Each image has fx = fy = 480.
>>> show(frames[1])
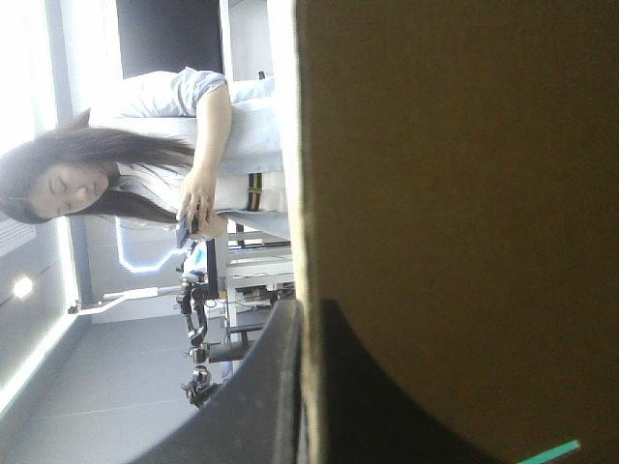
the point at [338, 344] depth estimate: 0.092 metres
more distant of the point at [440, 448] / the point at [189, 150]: the point at [189, 150]
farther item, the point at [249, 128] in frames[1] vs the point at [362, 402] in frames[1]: the point at [249, 128] in frames[1]
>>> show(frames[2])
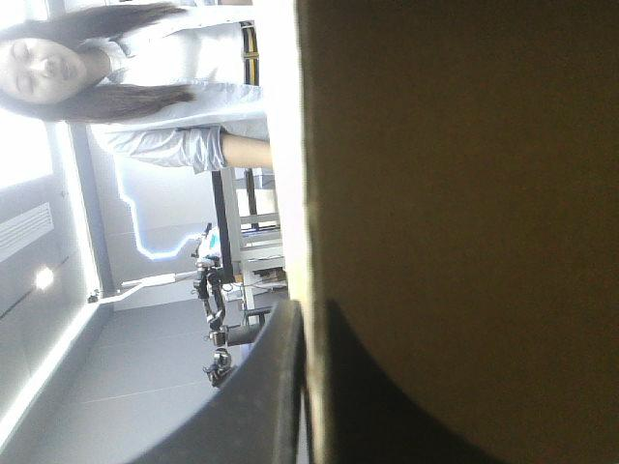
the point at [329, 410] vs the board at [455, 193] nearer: the point at [329, 410]
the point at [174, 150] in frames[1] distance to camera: 1.163 metres
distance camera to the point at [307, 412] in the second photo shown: 0.109 metres
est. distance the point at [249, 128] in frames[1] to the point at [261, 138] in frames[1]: 0.041 metres
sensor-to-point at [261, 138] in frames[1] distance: 1.213 metres
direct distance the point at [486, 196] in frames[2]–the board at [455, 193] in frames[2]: 0.007 metres
